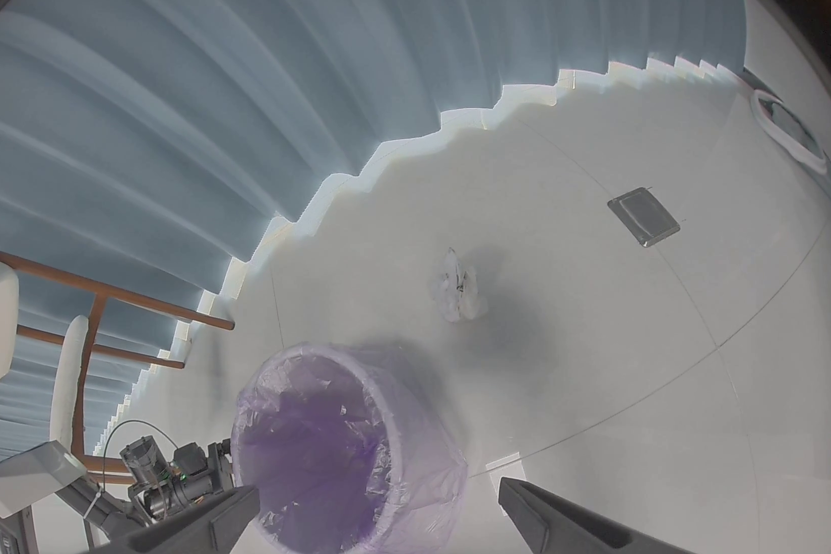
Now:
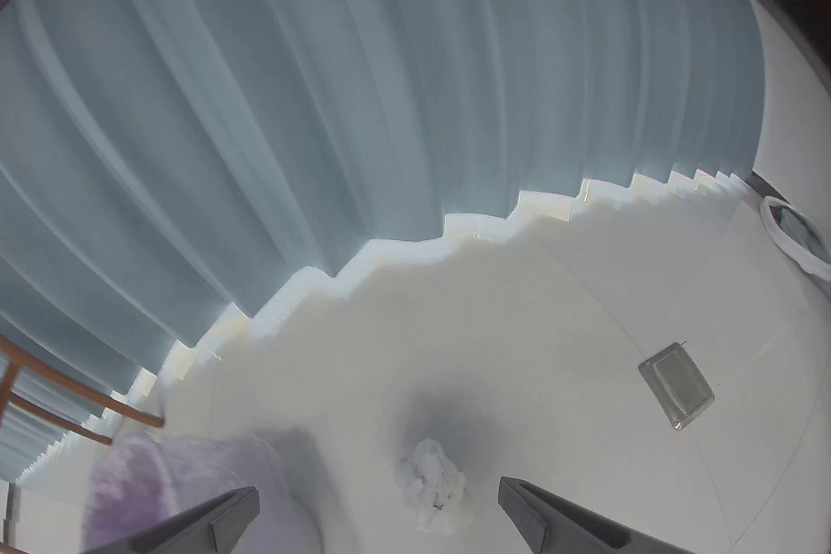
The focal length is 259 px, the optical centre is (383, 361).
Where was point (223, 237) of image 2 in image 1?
[264, 159]
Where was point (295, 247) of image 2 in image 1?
[320, 159]
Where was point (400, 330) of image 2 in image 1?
[418, 202]
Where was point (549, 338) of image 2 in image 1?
[532, 190]
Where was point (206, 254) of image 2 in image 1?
[254, 173]
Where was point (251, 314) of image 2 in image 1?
[294, 219]
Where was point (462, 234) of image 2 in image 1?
[458, 125]
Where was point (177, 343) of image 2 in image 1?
[234, 260]
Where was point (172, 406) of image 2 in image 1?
[235, 313]
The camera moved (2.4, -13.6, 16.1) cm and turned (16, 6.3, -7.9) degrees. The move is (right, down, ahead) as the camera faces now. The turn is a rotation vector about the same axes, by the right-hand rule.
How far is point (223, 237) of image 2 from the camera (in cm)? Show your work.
In image 1: (264, 159)
Lens distortion: too large to triangulate
Depth ≈ 42.6 cm
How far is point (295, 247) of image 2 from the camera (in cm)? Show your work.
In image 1: (320, 159)
Lens distortion: too large to triangulate
Depth ≈ 53.6 cm
